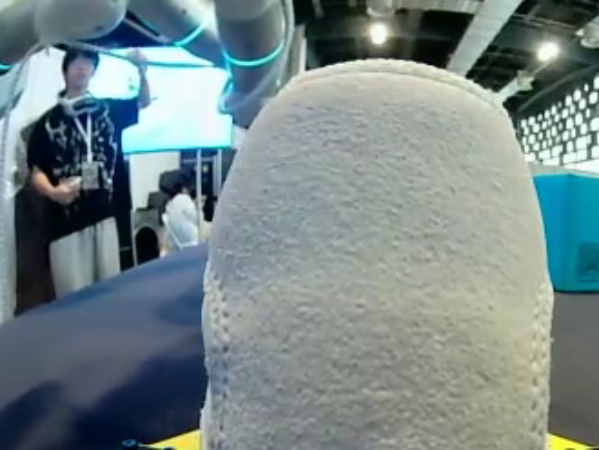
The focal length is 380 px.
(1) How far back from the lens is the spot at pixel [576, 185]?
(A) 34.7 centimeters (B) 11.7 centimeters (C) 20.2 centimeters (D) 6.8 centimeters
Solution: (A) 34.7 centimeters
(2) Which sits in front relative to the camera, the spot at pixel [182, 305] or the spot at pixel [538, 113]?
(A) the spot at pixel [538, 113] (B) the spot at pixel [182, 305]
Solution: (B) the spot at pixel [182, 305]
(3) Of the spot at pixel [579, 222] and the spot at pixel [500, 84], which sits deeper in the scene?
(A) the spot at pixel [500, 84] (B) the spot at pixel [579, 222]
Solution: (A) the spot at pixel [500, 84]
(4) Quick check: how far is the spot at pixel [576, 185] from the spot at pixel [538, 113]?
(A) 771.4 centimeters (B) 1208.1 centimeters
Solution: (A) 771.4 centimeters
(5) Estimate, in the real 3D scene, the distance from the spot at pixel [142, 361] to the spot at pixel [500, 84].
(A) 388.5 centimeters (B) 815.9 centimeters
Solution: (B) 815.9 centimeters
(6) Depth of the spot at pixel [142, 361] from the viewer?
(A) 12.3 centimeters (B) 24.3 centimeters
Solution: (B) 24.3 centimeters
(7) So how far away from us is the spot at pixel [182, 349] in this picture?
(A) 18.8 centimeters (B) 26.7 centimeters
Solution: (B) 26.7 centimeters
